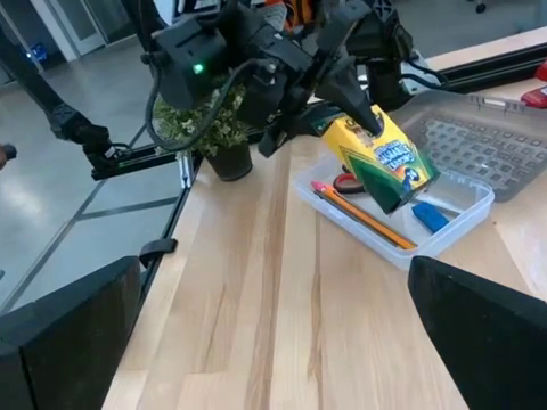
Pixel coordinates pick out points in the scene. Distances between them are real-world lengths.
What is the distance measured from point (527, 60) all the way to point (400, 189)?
46.1 centimetres

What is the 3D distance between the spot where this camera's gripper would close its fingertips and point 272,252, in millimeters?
365

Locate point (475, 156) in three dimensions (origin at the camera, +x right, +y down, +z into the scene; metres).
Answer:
(0.253, -0.061, 0.488)

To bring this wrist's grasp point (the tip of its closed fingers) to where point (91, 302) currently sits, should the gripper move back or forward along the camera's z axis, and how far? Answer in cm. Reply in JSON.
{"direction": "back", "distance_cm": 3.5}

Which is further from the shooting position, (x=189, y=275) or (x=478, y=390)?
(x=189, y=275)

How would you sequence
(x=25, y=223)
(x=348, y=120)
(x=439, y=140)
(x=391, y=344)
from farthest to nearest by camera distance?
(x=25, y=223), (x=439, y=140), (x=348, y=120), (x=391, y=344)

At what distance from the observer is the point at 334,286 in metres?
0.41

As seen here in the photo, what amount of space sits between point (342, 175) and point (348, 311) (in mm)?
217

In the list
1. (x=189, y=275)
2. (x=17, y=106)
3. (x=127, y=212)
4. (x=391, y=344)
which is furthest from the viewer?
(x=17, y=106)

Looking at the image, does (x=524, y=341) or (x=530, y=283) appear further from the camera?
(x=530, y=283)

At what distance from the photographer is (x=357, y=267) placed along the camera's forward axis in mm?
419

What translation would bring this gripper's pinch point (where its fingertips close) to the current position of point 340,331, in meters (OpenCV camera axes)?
(0.064, 0.104, 0.254)

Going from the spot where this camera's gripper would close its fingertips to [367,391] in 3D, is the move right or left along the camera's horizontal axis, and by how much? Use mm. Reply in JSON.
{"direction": "right", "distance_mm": 78}

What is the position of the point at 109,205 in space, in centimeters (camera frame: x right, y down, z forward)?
(-105.3, 0.4, 227.5)

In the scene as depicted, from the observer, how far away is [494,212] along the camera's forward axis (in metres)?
0.43

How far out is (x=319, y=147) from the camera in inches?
24.98

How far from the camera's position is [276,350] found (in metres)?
0.36

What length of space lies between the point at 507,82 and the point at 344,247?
0.41 meters

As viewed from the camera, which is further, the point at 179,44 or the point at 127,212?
the point at 127,212

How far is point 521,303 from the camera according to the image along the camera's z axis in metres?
0.08

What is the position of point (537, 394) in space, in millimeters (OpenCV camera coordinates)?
(48, 34, 71)

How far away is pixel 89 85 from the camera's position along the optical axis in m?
4.44

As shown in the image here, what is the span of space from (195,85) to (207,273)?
0.800ft

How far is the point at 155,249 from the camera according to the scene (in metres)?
0.53

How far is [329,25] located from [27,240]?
8.302 ft

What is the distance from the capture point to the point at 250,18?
0.36 m

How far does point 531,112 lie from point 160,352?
52.4cm
